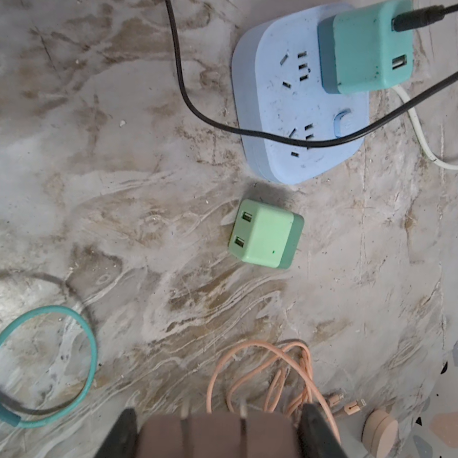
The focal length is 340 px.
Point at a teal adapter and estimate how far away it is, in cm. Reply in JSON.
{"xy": [362, 49], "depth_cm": 18.9}
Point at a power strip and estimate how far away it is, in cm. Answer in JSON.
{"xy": [256, 112], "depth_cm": 21.1}
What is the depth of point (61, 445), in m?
0.239
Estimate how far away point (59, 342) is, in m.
0.218
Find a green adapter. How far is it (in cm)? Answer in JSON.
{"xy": [264, 234], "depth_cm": 24.3}
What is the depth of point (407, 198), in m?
0.359
